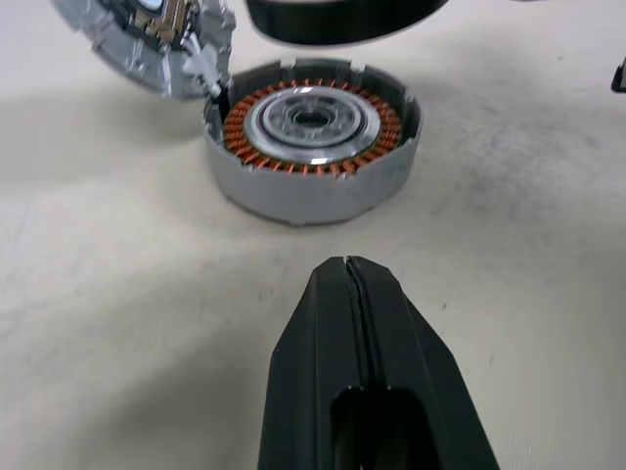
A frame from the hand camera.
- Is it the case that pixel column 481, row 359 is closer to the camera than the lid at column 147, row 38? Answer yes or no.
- yes
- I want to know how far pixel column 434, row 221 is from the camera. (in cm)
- 15.7 cm
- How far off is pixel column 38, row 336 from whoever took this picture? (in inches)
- 4.9 in
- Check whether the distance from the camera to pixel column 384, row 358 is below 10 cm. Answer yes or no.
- yes
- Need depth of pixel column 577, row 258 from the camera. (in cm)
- 14.3 cm
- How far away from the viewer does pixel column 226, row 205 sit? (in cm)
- 16.5 cm
